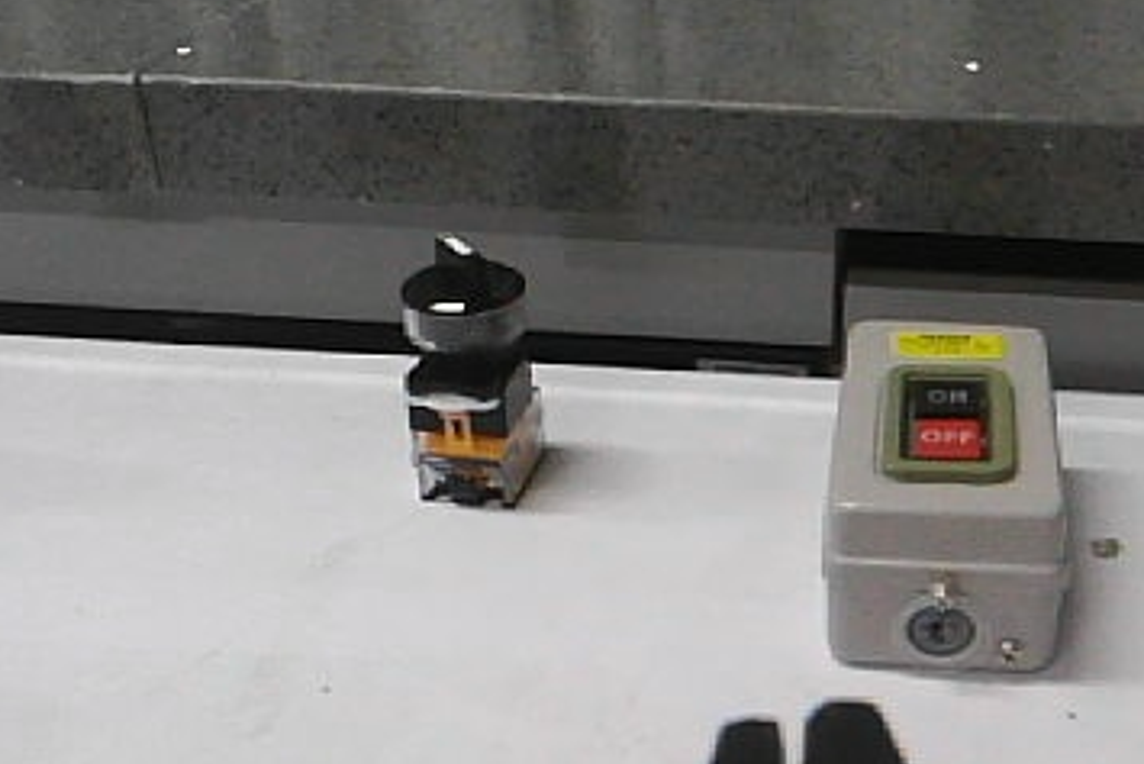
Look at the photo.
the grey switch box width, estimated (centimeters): 5
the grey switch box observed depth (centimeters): 37
